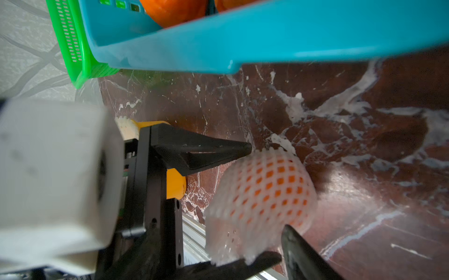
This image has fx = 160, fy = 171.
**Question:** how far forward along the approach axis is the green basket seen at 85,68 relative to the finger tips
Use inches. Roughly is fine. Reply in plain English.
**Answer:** The along-axis distance from the fingertips to the green basket seen at 85,68 works out to 8in.

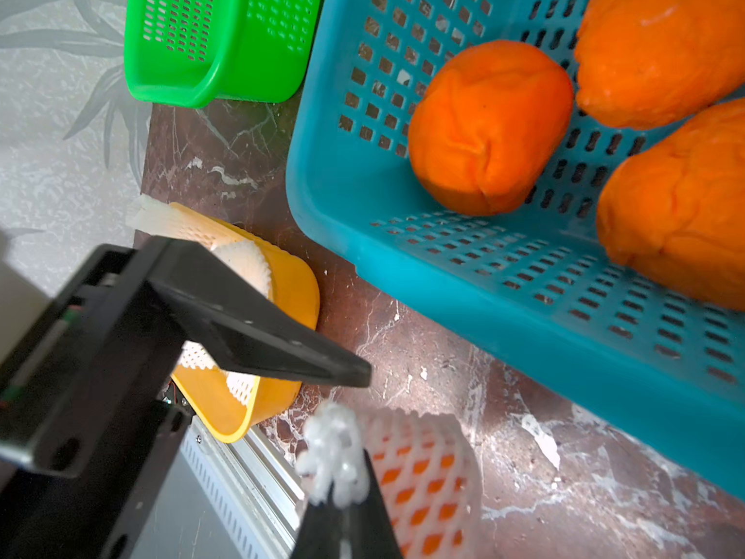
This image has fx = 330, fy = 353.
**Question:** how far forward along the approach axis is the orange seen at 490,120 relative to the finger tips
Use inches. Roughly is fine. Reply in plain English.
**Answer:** The along-axis distance from the fingertips to the orange seen at 490,120 works out to 3in.

